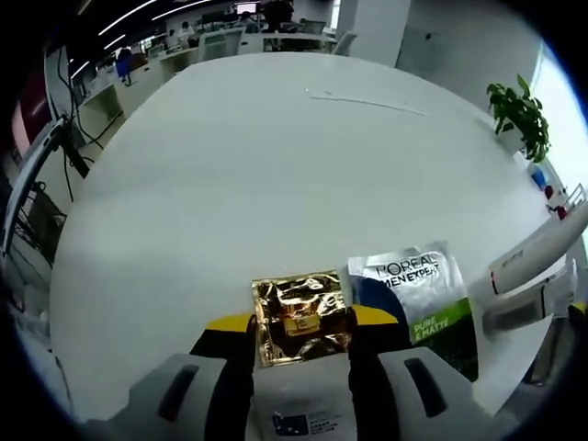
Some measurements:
(1) What depth would a depth sensor at the camera report for point 270,267 in inches? Just the number.
Solution: 5.6
(2) I want the one farther from the camera, point 297,85 or point 435,268.
Solution: point 297,85
(3) Give an estimate of the distance between point 270,267 and point 297,85. Measure in inches. Just the number.
Solution: 14.7
(4) Camera distance of point 221,225 in inches? Just the number.
Solution: 6.2
(5) Give me the range from the camera to point 277,301. Measure in inches. Just the number.
Solution: 4.9
(6) Please give distance of point 384,321 from point 221,225. Measure in inches. Just the number.
Solution: 5.6
